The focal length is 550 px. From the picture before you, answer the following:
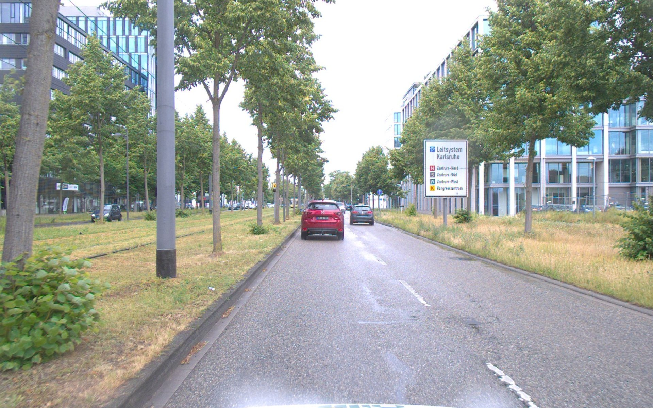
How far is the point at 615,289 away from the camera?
940 cm

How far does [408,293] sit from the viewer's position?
31.2 feet

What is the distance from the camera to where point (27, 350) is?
432cm

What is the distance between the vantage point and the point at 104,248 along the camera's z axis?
16.8 metres

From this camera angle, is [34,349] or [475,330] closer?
[34,349]

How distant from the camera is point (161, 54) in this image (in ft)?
31.3

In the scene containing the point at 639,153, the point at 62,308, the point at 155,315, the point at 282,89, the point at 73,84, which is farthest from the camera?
the point at 639,153

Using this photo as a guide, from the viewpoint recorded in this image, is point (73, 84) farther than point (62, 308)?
Yes

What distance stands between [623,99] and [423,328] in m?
12.5

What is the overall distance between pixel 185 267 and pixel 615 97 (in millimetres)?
12874

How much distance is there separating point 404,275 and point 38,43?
879 centimetres

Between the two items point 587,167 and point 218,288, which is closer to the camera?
point 218,288

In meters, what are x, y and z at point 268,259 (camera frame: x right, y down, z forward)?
(-1.56, 1.39, 13.49)

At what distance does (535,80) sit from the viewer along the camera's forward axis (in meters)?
22.0

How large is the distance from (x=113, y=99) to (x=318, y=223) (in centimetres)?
1799

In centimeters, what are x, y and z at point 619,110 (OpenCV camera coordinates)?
(837, -251, 1595)

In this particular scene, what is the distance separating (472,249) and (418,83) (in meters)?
19.7

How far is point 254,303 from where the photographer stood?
335 inches

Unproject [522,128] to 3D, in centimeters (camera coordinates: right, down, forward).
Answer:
(815, -296, 2344)

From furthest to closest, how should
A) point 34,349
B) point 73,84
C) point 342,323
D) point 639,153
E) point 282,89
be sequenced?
point 639,153 > point 73,84 > point 282,89 > point 342,323 > point 34,349

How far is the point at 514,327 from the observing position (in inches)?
273

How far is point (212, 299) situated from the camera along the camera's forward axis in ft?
25.4

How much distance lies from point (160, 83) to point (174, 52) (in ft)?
1.91
